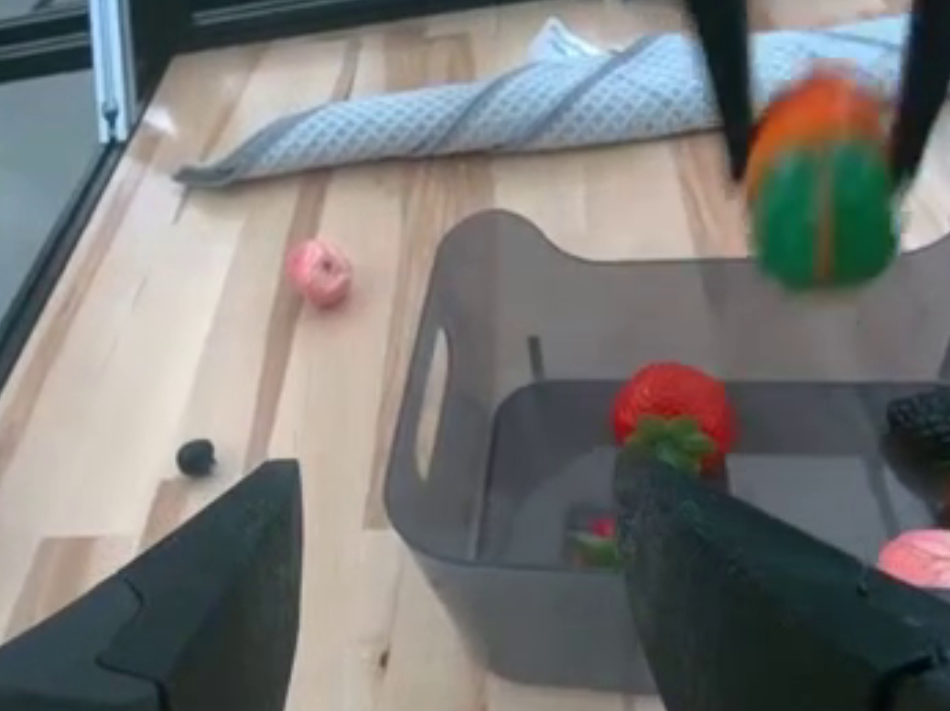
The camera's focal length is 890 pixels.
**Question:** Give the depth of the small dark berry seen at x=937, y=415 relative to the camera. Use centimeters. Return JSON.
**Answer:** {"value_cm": 29}

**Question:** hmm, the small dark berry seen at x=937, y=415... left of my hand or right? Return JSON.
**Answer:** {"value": "right"}

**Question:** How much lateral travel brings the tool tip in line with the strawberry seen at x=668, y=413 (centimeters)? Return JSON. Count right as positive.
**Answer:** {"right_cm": 8}

